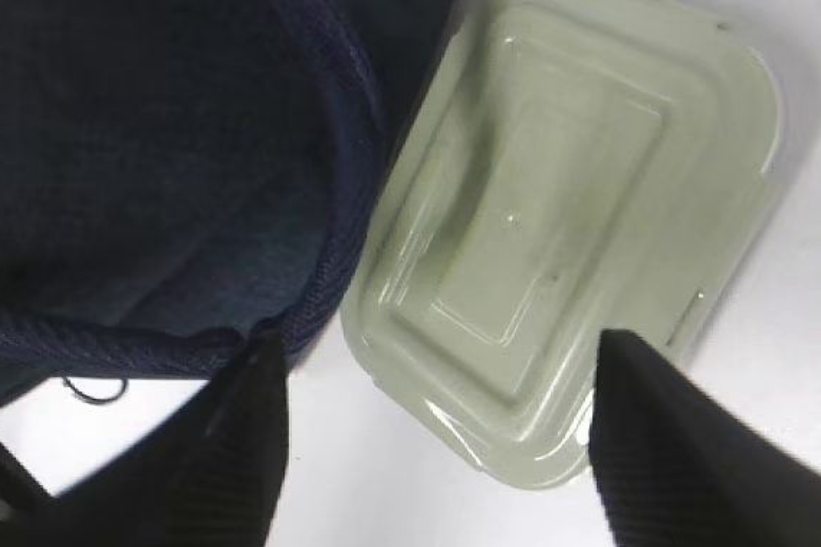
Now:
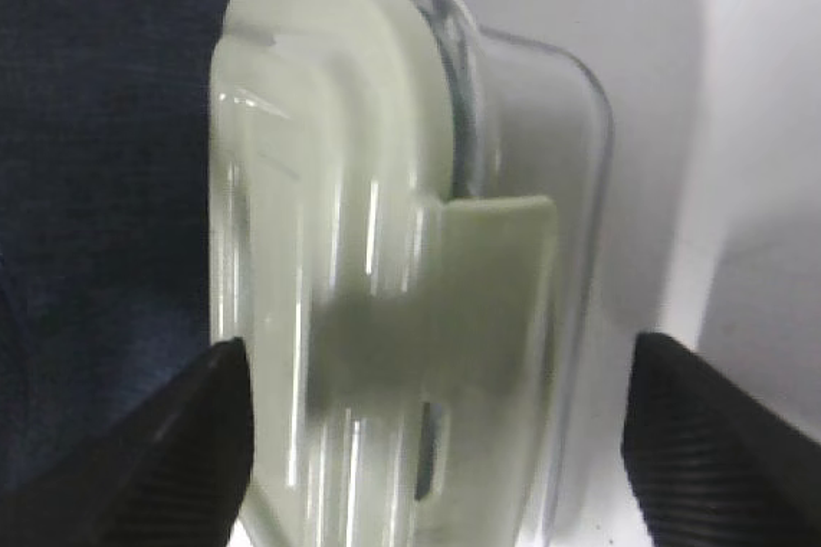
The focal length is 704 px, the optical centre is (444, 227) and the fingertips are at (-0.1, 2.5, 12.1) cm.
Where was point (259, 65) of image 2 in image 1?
[596, 47]
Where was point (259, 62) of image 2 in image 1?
[596, 45]
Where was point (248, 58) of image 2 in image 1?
[576, 36]
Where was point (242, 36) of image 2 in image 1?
[564, 18]
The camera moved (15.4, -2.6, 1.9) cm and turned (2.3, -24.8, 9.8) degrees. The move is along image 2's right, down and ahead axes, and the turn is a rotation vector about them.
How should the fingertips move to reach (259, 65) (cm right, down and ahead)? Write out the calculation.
Match in image 1: (596, 47)
Lens distortion: small
Corrected for the turn = (596, 47) rotated by (-2.3, 24.8, -9.8) degrees = (926, -14)
Shift in x = 926 - 259 = 667 px
Pixels from centre = 926 - 444 = 482 px
Depth = (focal length × move right - pixels from centre × move ahead) / shift = (704 × 15.4 - 482 × 1.9) / 667 = (10841.6 - 915.8) / 667 = 9925.8 / 667 = 14.9 cm
Right of the camera = (x - centre x) × depth / focal length = (259 - 444) × 14.9 / 704 = -3.9 cm
Down from the camera = (y - centre y) × depth / focal length = (65 - 227) × 14.9 / 704 = -3.4 cm
From the fingertips = (right, down, depth) - fingertips = (-3.9, -3.4, 14.9) - (-0.1, 2.5, 12.1) = (-3.8, -5.9, 2.8) cm
Between the fingers? no
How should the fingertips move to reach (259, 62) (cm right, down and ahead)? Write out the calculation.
Match in image 1: (596, 45)
Lens distortion: small
Corrected for the turn = (596, 45) rotated by (-2.3, 24.8, -9.8) degrees = (926, -17)
Shift in x = 926 - 259 = 667 px
Pixels from centre = 926 - 444 = 482 px
Depth = (focal length × move right - pixels from centre × move ahead) / shift = (704 × 15.4 - 482 × 1.9) / 667 = (10841.6 - 915.8) / 667 = 9925.8 / 667 = 14.9 cm
Right of the camera = (x - centre x) × depth / focal length = (259 - 444) × 14.9 / 704 = -3.9 cm
Down from the camera = (y - centre y) × depth / focal length = (62 - 227) × 14.9 / 704 = -3.5 cm
From the fingertips = (right, down, depth) - fingertips = (-3.9, -3.5, 14.9) - (-0.1, 2.5, 12.1) = (-3.8, -6.0, 2.8) cm
Between the fingers? no
